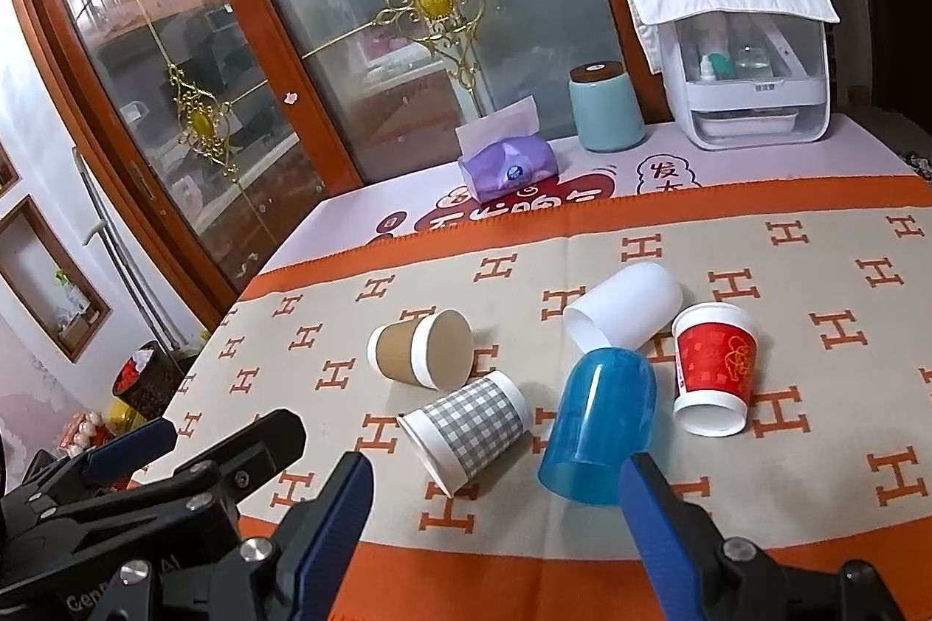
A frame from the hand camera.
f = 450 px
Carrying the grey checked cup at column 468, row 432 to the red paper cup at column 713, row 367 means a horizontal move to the right in the frame.
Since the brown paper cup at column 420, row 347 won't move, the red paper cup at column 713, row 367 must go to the left in the image to meet it.
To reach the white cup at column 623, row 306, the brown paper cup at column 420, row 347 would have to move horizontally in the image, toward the right.
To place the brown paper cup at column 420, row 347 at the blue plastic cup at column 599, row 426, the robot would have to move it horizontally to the right in the image.
